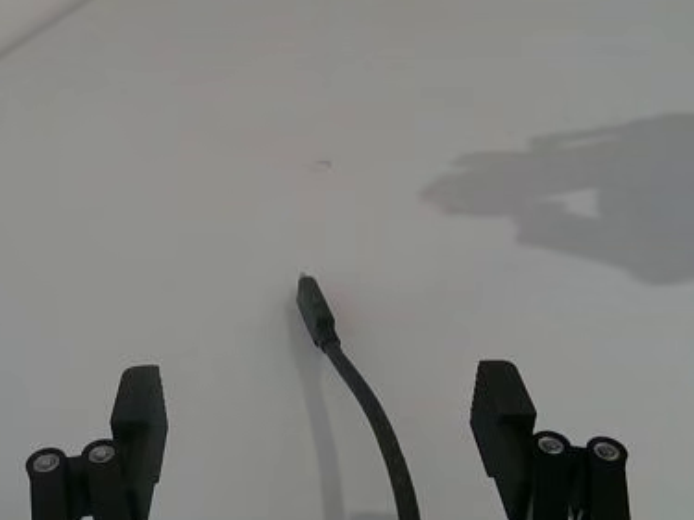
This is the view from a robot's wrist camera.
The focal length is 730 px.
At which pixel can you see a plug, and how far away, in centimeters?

(313, 308), 25 cm

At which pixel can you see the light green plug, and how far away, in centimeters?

I'd need a view that shows the light green plug, and this one doesn't.

